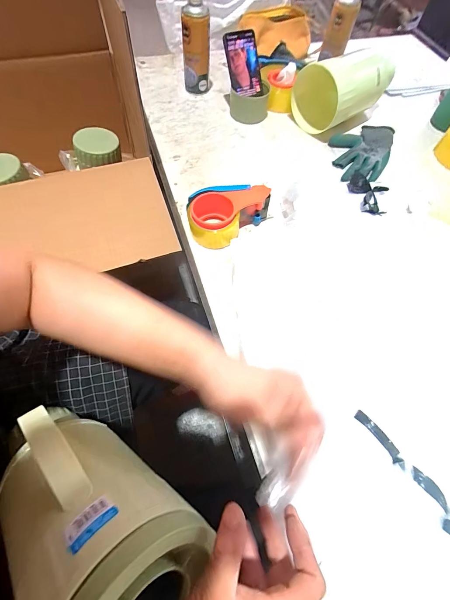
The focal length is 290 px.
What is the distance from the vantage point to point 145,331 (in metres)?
0.293

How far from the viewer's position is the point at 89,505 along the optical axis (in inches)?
8.88

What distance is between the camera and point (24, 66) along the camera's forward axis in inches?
30.18

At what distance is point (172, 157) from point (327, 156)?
35.8 cm

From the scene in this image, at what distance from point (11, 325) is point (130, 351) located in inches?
4.68

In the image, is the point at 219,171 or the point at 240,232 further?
the point at 219,171

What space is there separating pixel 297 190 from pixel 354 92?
0.295m

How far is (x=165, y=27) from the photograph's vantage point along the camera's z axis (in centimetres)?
81.6

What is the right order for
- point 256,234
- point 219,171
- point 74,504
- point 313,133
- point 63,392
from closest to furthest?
point 74,504
point 63,392
point 256,234
point 219,171
point 313,133

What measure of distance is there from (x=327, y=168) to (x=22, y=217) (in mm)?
681

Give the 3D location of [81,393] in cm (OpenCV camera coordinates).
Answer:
(-20.2, 13.2, 41.1)

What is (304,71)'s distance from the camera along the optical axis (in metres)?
0.635

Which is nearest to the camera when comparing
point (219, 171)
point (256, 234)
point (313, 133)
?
point (256, 234)

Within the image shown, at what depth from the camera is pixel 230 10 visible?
2.697 ft

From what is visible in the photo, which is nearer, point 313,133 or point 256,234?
point 256,234

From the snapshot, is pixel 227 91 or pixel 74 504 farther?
pixel 227 91

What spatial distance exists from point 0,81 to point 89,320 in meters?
0.941

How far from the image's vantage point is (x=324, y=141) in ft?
2.332

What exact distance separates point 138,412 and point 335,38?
1.255 meters

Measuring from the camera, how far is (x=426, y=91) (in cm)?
82.7

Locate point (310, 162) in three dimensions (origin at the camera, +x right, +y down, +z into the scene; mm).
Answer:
(195, -313, 662)

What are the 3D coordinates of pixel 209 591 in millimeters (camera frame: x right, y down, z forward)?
(-11, 202, 201)

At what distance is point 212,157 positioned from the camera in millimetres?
659
